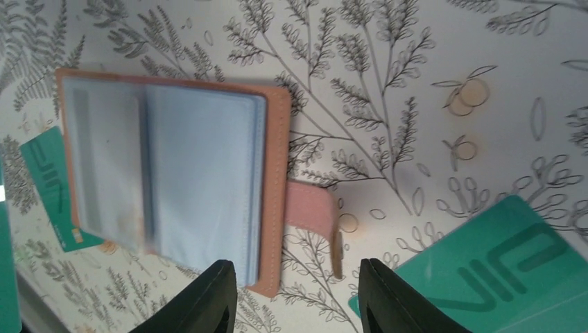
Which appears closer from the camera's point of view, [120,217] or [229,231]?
[229,231]

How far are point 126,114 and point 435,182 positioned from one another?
0.150 meters

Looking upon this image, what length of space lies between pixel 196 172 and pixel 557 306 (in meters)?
0.157

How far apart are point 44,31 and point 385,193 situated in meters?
0.221

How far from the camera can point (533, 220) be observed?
0.104m

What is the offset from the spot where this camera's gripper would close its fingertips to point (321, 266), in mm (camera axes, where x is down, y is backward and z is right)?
(12, -47, 11)

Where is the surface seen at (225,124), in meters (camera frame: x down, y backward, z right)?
(-0.020, -0.133, -0.031)

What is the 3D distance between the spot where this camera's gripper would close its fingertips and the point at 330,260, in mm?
47

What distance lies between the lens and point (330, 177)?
0.131m

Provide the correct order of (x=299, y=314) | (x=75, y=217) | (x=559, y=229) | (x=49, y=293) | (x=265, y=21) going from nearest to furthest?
(x=559, y=229) < (x=265, y=21) < (x=299, y=314) < (x=75, y=217) < (x=49, y=293)

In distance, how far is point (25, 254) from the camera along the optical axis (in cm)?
25.3

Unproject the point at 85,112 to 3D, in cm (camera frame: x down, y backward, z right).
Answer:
(-3.2, -16.3, -11.6)

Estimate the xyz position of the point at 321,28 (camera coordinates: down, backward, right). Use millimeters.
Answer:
(-56, -118, 10)

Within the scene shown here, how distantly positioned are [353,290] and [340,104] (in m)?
0.085

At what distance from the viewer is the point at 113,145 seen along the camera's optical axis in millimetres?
160

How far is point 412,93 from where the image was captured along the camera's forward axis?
0.111m

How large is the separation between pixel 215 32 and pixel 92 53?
86 mm

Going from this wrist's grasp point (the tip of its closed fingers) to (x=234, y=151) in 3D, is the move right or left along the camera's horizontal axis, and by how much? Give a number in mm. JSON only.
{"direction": "left", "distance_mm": 29}

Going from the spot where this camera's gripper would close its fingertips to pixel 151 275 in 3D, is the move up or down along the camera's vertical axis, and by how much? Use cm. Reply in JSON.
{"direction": "down", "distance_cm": 3.6}

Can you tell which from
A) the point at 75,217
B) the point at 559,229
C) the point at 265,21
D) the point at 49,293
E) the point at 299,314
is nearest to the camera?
the point at 559,229

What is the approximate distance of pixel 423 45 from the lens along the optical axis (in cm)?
10.6

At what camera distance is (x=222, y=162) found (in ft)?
0.457

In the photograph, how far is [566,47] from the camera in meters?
0.091

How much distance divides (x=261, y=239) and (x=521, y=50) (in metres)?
0.126

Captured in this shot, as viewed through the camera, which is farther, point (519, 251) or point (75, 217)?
point (75, 217)

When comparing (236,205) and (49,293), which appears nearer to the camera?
(236,205)

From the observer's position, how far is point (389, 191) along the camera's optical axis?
4.80 inches
